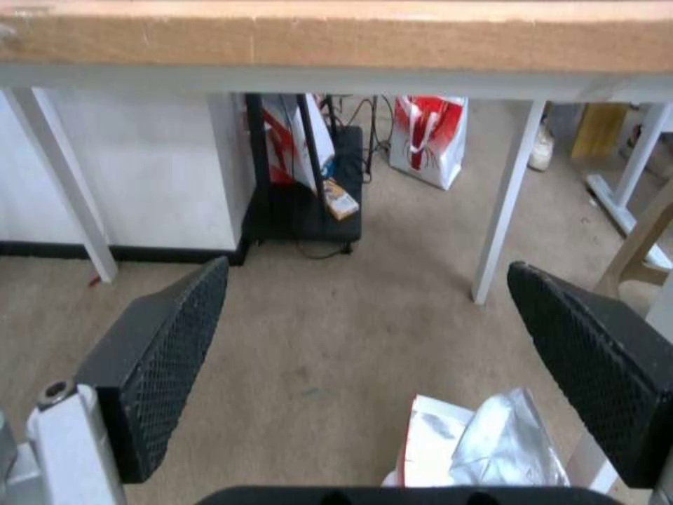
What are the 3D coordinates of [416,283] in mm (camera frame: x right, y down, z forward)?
(258, 71, 1140)

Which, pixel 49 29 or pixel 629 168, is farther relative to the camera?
pixel 629 168

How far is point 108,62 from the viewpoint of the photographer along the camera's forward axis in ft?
0.68

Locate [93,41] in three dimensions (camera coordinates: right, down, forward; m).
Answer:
(-0.148, -0.096, 0.200)

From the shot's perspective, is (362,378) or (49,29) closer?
(49,29)

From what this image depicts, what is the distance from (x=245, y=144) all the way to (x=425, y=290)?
728 mm

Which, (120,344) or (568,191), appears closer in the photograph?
(120,344)

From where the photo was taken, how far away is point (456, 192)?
1.48 m

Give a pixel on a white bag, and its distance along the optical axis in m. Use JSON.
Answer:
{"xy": [428, 141], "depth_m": 1.410}

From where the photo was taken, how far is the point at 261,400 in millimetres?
874

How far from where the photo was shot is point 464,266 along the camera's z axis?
119.2 centimetres

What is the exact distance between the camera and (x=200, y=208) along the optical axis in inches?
42.50

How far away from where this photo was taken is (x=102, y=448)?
6.3cm

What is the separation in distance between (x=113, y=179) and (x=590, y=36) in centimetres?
119.7

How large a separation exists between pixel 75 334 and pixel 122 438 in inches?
47.31

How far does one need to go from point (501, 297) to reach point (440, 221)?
34.4 centimetres

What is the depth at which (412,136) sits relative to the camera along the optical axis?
1.44m

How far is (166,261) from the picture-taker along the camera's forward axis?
3.881 ft
